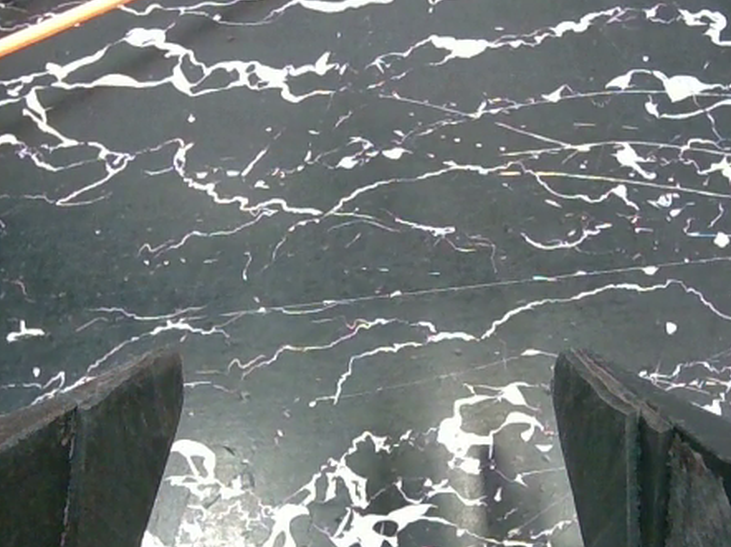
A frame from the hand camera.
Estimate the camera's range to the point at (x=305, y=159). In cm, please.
Somewhere near 31.2 cm.
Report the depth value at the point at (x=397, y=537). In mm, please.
It's roughly 253 mm from the lens.
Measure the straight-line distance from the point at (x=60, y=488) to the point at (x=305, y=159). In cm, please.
About 23.2 cm.
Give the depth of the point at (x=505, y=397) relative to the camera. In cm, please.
I'd say 26.7 cm.
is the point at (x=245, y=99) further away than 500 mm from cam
no
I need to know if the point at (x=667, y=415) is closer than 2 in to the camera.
no
